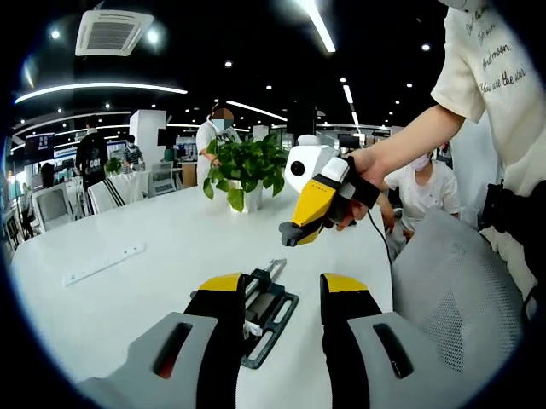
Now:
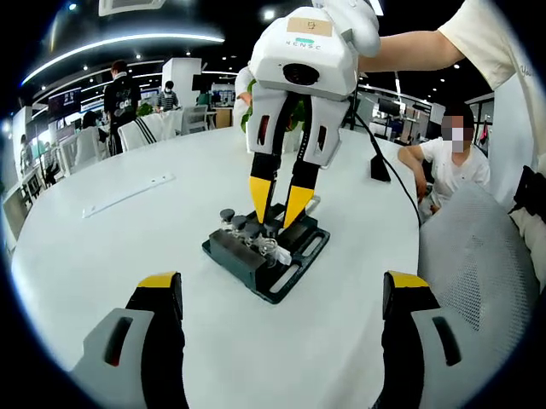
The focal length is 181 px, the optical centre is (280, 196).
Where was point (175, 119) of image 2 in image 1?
[141, 180]
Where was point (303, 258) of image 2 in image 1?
[275, 325]
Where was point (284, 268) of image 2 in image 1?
[258, 338]
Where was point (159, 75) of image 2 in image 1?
[127, 127]
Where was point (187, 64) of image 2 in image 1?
[152, 117]
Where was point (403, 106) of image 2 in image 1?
[362, 136]
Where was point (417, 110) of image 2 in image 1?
[377, 137]
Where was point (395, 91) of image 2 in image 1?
[353, 124]
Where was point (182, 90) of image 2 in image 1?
[148, 145]
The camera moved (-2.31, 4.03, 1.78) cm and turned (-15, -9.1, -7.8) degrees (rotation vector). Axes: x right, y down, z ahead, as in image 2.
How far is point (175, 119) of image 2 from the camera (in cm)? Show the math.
Match in image 1: (141, 180)
Lens distortion: too large to triangulate
Estimated depth ≈ 91.0 cm
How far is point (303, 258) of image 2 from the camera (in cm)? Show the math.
Match in image 1: (275, 325)
Lens distortion: too large to triangulate
Estimated depth ≈ 23.8 cm
